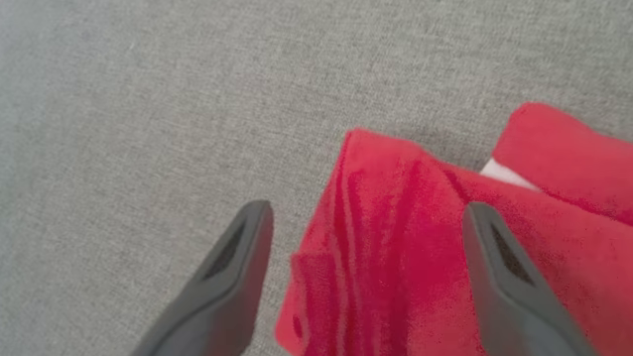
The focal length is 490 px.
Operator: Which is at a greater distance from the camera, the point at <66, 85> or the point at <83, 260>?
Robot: point at <66, 85>
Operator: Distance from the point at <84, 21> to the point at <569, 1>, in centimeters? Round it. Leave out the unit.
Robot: 26
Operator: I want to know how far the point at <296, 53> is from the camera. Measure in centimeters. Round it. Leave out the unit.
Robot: 20
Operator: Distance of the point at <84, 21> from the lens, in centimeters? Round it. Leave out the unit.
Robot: 29
